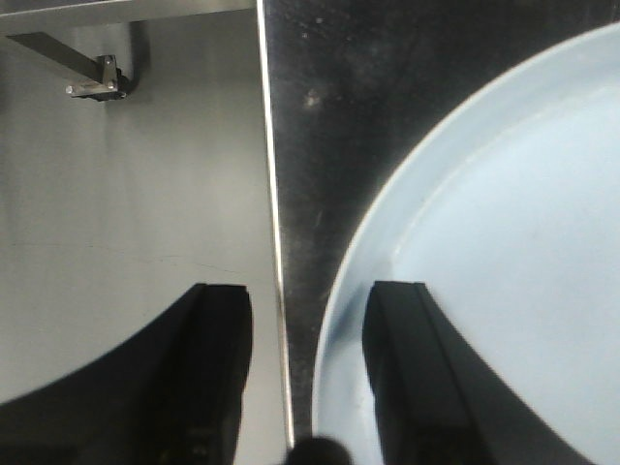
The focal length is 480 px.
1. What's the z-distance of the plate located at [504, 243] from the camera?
139 mm.
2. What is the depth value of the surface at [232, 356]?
95 mm.
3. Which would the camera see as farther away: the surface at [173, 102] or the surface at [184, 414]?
The surface at [173, 102].
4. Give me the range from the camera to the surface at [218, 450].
76 mm.
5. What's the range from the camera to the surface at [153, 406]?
76 mm.
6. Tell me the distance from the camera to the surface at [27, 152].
1031 mm.
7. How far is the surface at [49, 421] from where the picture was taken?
64 mm.
